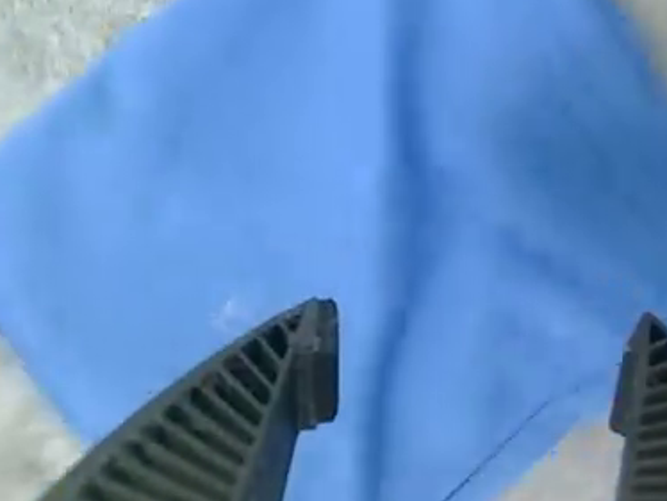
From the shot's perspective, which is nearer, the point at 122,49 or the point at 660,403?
the point at 660,403

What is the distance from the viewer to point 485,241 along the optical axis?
20.8 cm

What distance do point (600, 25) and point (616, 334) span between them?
8.0cm

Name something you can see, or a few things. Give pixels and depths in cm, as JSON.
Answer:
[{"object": "blue shirt", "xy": [380, 159], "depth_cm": 21.0}]

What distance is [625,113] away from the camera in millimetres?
201

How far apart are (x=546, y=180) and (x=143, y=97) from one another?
0.109 meters

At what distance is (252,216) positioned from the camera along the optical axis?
21.5cm

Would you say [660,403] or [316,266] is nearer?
[660,403]

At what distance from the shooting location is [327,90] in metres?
0.211

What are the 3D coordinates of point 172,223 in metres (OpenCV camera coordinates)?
(-0.043, -0.007, 0.218)

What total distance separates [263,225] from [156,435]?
0.118 metres

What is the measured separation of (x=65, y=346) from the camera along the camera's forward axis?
0.225 metres

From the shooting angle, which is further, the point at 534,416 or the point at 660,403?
the point at 534,416

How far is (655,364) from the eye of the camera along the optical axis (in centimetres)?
11.7

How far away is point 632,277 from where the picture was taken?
0.670ft

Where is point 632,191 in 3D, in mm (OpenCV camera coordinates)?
(77, -15, 202)

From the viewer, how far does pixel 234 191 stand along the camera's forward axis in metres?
0.216

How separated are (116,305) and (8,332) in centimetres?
3.0
